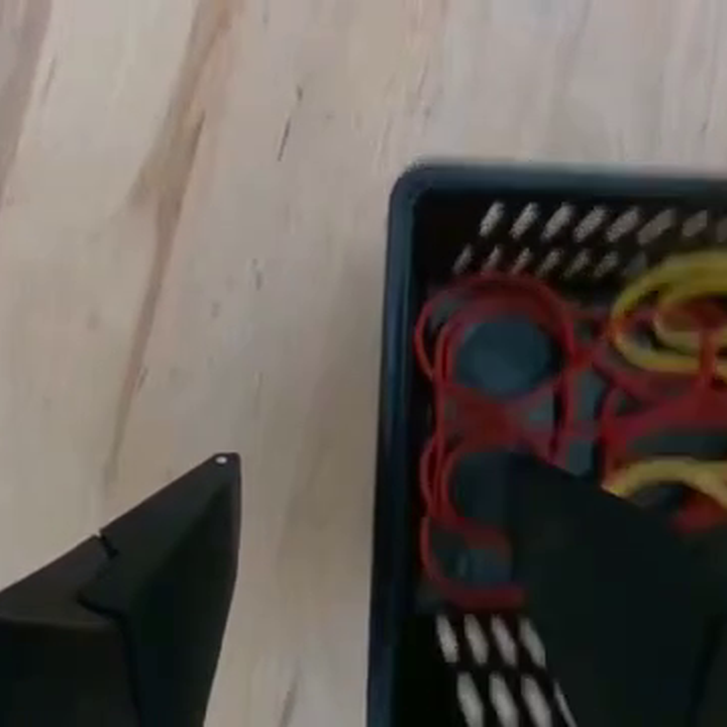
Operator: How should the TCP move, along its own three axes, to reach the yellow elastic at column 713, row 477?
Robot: Go 9.1 cm right, 2.7 cm down and 4.7 cm forward.
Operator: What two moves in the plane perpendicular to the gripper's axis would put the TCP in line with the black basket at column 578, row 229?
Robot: The alignment correction needed for the black basket at column 578, row 229 in the tool frame is 4.6 cm right and 3.5 cm up.
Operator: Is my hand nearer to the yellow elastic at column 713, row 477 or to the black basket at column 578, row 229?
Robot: The black basket sits closer.
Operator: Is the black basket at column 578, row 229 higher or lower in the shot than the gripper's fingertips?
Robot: In the shot, the black basket at column 578, row 229 appears higher than the gripper's fingertips.
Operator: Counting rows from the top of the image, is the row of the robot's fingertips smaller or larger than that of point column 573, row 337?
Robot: The row number is larger for the robot's fingertips.
